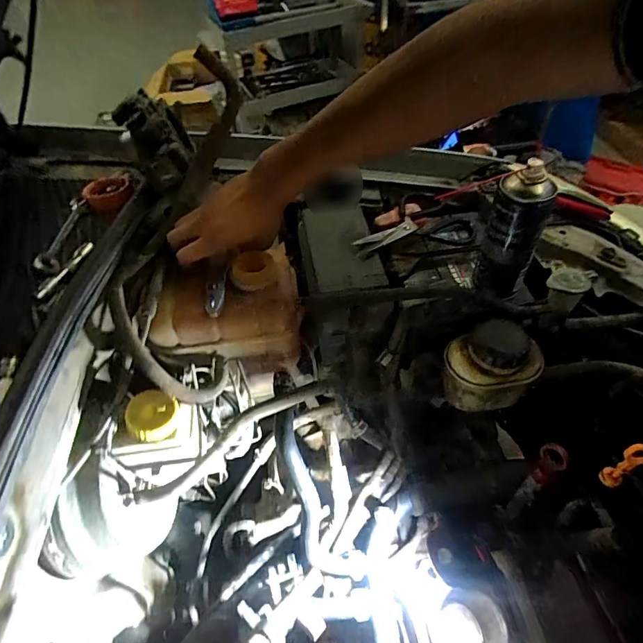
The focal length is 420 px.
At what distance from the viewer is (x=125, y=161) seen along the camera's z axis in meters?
0.638

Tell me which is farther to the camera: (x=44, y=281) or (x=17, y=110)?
(x=17, y=110)

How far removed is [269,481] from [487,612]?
346 mm

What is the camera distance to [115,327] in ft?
1.579

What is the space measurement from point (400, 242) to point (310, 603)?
19.62 inches

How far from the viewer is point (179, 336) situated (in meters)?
0.497

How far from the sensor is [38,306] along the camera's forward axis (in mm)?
422

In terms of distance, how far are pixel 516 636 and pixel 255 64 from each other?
778 millimetres

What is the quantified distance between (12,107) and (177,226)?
0.341 m

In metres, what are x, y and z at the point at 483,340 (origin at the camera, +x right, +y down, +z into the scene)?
(0.202, 0.024, 0.527)

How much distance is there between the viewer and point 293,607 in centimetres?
49.2

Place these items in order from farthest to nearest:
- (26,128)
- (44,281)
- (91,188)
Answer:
(26,128), (91,188), (44,281)

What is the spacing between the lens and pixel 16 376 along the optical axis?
0.356 meters

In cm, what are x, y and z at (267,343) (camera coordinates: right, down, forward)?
(-6.8, 2.8, 52.5)

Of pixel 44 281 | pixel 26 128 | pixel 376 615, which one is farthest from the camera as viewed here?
pixel 26 128

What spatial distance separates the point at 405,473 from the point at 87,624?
0.434 m

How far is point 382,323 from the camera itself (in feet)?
1.881

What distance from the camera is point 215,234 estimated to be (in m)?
0.518

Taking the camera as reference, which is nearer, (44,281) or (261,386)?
(44,281)

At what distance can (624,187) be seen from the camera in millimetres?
2331

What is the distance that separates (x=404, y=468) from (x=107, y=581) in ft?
1.357

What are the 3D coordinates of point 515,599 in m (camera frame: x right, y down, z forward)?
(0.235, 0.337, 0.505)

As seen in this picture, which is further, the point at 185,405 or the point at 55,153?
the point at 55,153
